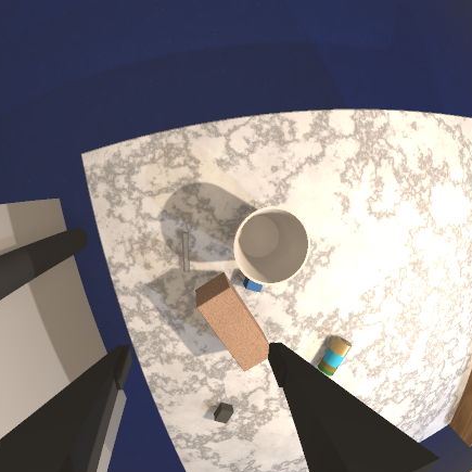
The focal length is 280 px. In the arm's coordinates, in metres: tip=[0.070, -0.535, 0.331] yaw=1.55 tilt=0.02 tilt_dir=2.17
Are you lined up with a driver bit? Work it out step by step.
Driver bit: at (186, 252)
Going straight down, the gripper lands at: (194, 248)
Error right in the picture ≈ -0.011 m
Error up in the picture ≈ -0.004 m
Picture right, in the arm's axes = (cos(yaw), sin(yaw)) = (cos(1.55), sin(1.55)) = (0.021, 1.000)
Picture up, in the arm's axes = (-sin(yaw), cos(yaw)) = (-1.000, 0.021)
Move = error right * picture right + error up * picture up = -0.011 * (0.021, 1.000) + (-0.004) * (-1.000, 0.021) = (0.004, -0.011) m
Target = tip + move = (0.070, -0.535) + (0.004, -0.011) = (0.074, -0.546) m
Length of the move = sqrt(0.004^2 + (-0.011)^2) = 0.012 m
Lined up (within 0.02 m)? 0.012 < 0.02, so yes
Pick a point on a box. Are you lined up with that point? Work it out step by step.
Box: at (232, 321)
Going straight down, the gripper lands at: (194, 248)
Error right in the picture ≈ 0.046 m
Error up in the picture ≈ -0.080 m
Picture right, in the arm's axes = (cos(yaw), sin(yaw)) = (cos(1.55), sin(1.55)) = (0.021, 1.000)
Picture up, in the arm's axes = (-sin(yaw), cos(yaw)) = (-1.000, 0.021)
Move = error right * picture right + error up * picture up = 0.046 * (0.021, 1.000) + (-0.080) * (-1.000, 0.021) = (0.081, 0.044) m
Target = tip + move = (0.070, -0.535) + (0.081, 0.044) = (0.151, -0.491) m
Length of the move = sqrt(0.081^2 + 0.044^2) = 0.092 m
Lined up (within 0.02 m)? 0.092 >= 0.02, so no
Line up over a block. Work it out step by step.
Block: at (252, 284)
Going straight down, the gripper lands at: (194, 248)
Error right in the picture ≈ 0.078 m
Error up in the picture ≈ -0.047 m
Picture right, in the arm's axes = (cos(yaw), sin(yaw)) = (cos(1.55), sin(1.55)) = (0.021, 1.000)
Picture up, in the arm's axes = (-sin(yaw), cos(yaw)) = (-1.000, 0.021)
Move = error right * picture right + error up * picture up = 0.078 * (0.021, 1.000) + (-0.047) * (-1.000, 0.021) = (0.049, 0.077) m
Target = tip + move = (0.070, -0.535) + (0.049, 0.077) = (0.119, -0.458) m
Length of the move = sqrt(0.049^2 + 0.077^2) = 0.091 m
Already lined up (within 0.02 m)? 0.091 >= 0.02, so no
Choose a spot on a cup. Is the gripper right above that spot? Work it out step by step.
Cup: at (271, 245)
Going straight down, the gripper lands at: (194, 248)
Error right in the picture ≈ 0.108 m
Error up in the picture ≈ 0.003 m
Picture right, in the arm's axes = (cos(yaw), sin(yaw)) = (cos(1.55), sin(1.55)) = (0.021, 1.000)
Picture up, in the arm's axes = (-sin(yaw), cos(yaw)) = (-1.000, 0.021)
Move = error right * picture right + error up * picture up = 0.108 * (0.021, 1.000) + 0.003 * (-1.000, 0.021) = (-0.001, 0.108) m
Target = tip + move = (0.070, -0.535) + (-0.001, 0.108) = (0.069, -0.427) m
Length of the move = sqrt((-0.001)^2 + 0.108^2) = 0.108 m
Lined up (within 0.02 m)? 0.108 >= 0.02, so no
